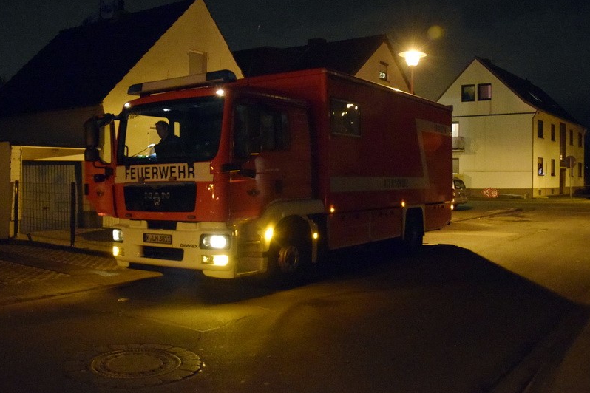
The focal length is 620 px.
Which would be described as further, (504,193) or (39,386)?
(504,193)

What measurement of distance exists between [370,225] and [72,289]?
16.6 feet

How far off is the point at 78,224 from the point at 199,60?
734 cm

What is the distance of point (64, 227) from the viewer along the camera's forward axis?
16.6 metres

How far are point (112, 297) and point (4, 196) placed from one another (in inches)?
280

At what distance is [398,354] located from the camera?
601 centimetres

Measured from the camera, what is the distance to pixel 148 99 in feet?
29.9

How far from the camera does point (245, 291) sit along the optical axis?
9201 mm

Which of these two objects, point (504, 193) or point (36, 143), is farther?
point (504, 193)

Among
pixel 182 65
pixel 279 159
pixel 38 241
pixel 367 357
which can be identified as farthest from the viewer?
pixel 182 65

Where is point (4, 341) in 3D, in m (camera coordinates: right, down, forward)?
(-2.93, 1.46, 6.29)

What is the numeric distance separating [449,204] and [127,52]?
1103 cm

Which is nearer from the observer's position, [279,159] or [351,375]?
[351,375]

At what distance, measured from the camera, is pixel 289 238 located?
9.16 metres

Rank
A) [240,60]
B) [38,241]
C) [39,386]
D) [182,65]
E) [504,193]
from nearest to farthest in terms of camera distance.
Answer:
[39,386]
[38,241]
[182,65]
[240,60]
[504,193]

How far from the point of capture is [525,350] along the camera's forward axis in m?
6.22

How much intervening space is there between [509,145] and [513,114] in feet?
7.79

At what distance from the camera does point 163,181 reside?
845cm

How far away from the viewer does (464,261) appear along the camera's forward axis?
40.8ft

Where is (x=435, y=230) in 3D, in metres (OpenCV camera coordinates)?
(3.16, 0.75, 14.09)

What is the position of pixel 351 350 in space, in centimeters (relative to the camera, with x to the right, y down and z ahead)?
(55, 149, 611)

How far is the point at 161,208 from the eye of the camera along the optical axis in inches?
334

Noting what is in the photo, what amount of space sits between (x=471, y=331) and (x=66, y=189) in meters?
12.9
